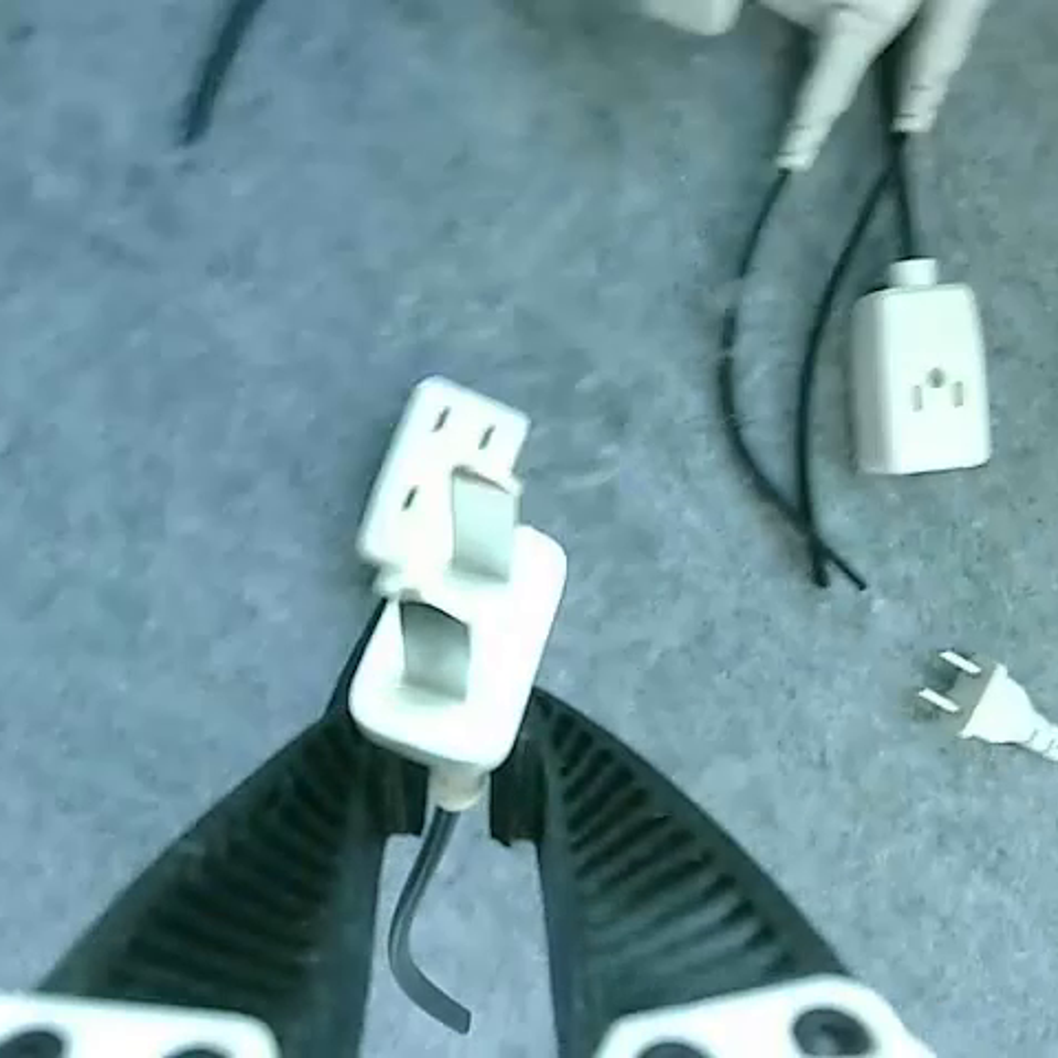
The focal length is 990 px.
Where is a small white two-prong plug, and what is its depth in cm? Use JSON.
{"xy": [986, 695], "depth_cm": 27.8}
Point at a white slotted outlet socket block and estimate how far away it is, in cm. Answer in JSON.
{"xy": [452, 428], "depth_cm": 24.5}
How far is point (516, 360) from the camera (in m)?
0.266
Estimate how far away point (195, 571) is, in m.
0.260
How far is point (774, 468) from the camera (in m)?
0.277
